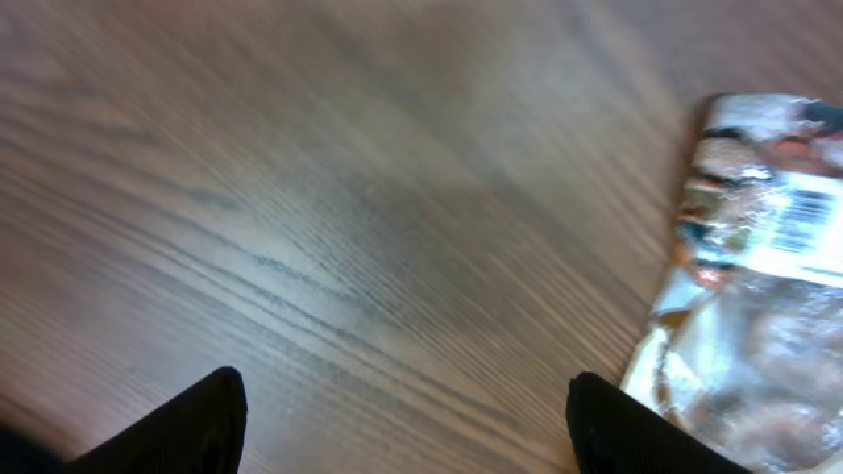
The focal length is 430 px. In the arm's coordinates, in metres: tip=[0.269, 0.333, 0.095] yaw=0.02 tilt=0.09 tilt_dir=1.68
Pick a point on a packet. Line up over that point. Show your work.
Packet: at (735, 369)
Spot straight below the gripper: (420, 233)
Gap right in the picture ≈ 0.153 m
Gap up in the picture ≈ -0.065 m
Picture right, in the arm's axes = (cos(yaw), sin(yaw)) = (cos(0.02), sin(0.02)) = (1.000, 0.020)
Picture up, in the arm's axes = (-sin(yaw), cos(yaw)) = (-0.020, 1.000)
Move = gap right × picture right + gap up × picture up = 0.153 × (1.000, 0.020) + (-0.065) × (-0.020, 1.000) = (0.154, -0.062) m
New position = tip + move = (0.269, 0.333) + (0.154, -0.062) = (0.423, 0.271) m
Length of the move = √(0.154² + (-0.062)²) = 0.166 m
Lined up to begin with (within 0.02 m)? 0.166 ≥ 0.02, so no
